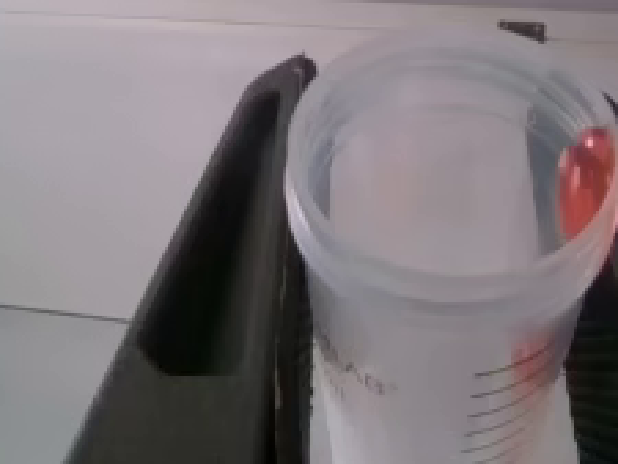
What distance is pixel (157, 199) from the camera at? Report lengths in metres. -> around 0.998 m
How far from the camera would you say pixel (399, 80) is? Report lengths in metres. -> around 0.101 m
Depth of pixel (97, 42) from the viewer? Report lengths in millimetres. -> around 888 mm
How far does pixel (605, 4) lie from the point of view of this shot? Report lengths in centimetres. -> around 97.5 cm
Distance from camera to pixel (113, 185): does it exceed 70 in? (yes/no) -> no
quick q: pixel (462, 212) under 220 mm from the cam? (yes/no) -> yes
